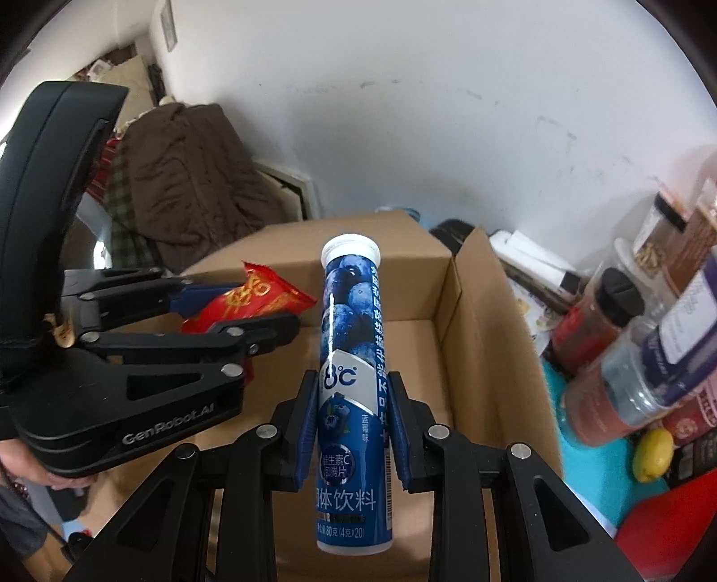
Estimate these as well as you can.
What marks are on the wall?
Dark scuffs and smudges
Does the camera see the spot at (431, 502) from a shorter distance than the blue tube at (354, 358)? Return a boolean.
false
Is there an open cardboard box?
Yes, there is an open cardboard box behind the grippers.
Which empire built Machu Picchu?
The Inca Empire
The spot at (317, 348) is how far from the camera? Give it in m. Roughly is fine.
0.25
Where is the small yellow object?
It is on the right, next to the clear jars and above the red object.
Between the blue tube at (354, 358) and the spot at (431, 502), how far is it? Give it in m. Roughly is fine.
0.15
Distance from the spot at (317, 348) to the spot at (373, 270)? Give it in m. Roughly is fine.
0.13
